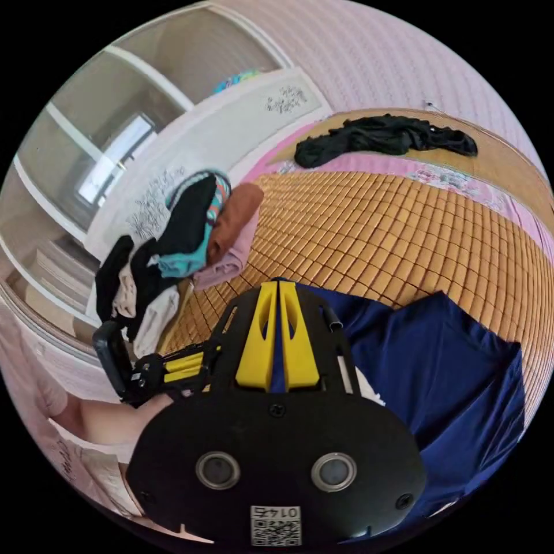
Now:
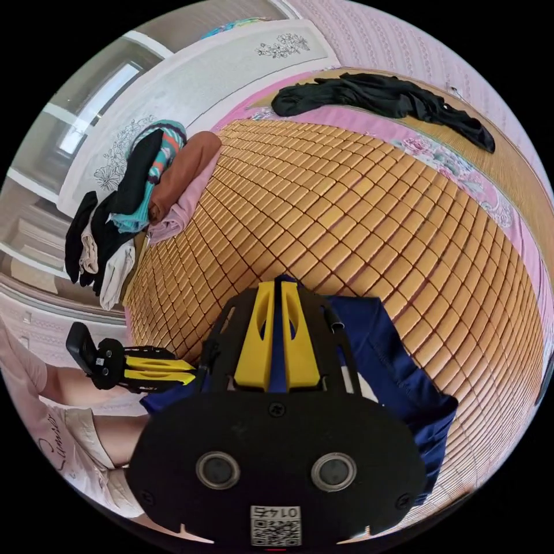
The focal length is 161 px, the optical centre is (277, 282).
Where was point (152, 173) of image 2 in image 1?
[209, 215]
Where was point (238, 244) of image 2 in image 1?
[312, 277]
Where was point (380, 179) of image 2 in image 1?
[412, 208]
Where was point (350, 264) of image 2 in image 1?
[417, 274]
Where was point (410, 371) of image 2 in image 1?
[482, 338]
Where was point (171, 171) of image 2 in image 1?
[228, 215]
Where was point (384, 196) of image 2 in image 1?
[420, 220]
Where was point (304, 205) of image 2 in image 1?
[365, 237]
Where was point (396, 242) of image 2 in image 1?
[441, 250]
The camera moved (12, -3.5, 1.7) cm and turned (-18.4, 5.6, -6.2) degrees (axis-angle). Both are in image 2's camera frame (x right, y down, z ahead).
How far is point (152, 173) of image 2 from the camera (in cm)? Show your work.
In image 1: (209, 215)
Lens distortion: too large to triangulate
Depth ≈ 26.2 cm
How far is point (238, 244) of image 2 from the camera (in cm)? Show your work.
In image 1: (312, 277)
Lens distortion: small
With the camera's turn undone = (312, 277) rotated by (18.4, -5.6, 6.2) degrees = (301, 227)
Shift in x = 301 - 238 = 63 px
Pixels from centre = 301 - 277 = 24 px
Depth = (focal length * move right - pixels from centre * move ahead) / shift = (161 * 12 - 24 * 1.7) / 63 = (1932 - 40.8) / 63 = 1891.2 / 63 = 30.0 cm
